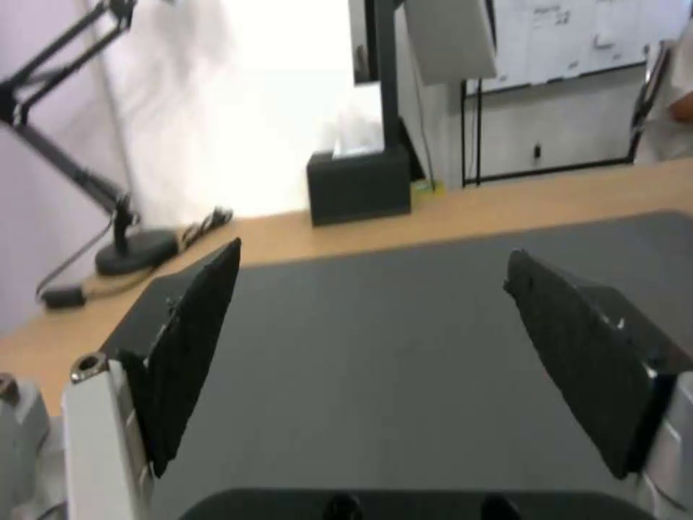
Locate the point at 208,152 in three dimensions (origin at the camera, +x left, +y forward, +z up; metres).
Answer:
(0.318, 0.808, 0.189)

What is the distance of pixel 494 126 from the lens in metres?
2.905

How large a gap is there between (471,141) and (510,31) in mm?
653

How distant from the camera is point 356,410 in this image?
12.26 inches

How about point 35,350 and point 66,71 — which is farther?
point 66,71

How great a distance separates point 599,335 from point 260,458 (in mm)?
263

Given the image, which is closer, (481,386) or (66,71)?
(481,386)

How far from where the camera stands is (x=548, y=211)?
0.614 meters

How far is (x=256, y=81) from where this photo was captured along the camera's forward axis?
767mm

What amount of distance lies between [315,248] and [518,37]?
103.04 inches

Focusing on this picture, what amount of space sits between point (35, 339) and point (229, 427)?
0.369 metres

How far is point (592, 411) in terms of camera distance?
91 millimetres

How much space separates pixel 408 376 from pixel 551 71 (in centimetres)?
292.0

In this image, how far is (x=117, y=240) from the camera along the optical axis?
2.193ft

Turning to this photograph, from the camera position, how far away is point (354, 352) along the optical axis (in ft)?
1.226

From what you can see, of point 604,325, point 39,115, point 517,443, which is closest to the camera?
point 604,325

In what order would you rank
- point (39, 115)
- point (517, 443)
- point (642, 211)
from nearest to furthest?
point (517, 443) < point (642, 211) < point (39, 115)

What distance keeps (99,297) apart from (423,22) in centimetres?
174.3

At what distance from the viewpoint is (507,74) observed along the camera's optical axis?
2.597 m

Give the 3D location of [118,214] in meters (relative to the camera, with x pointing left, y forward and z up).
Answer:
(0.431, 0.660, 0.066)

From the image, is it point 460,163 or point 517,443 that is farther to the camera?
point 460,163

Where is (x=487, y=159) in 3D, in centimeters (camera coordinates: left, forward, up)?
(-120.2, 297.3, 64.9)

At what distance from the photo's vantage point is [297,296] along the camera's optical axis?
0.482 metres
